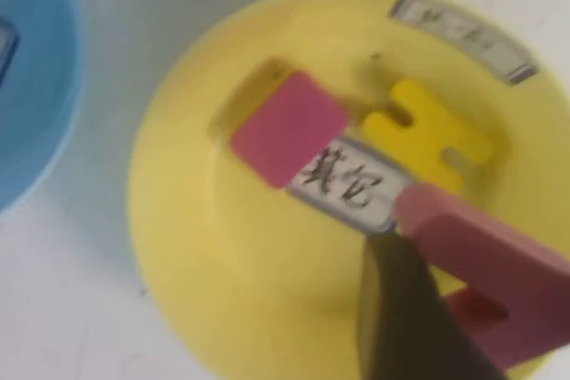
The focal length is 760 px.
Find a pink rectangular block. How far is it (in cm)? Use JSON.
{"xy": [299, 119], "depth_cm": 22.4}
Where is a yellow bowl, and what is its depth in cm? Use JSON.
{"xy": [251, 272], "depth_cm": 24.4}
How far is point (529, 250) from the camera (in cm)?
11.9
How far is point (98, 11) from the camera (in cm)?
24.5
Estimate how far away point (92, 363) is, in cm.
26.2
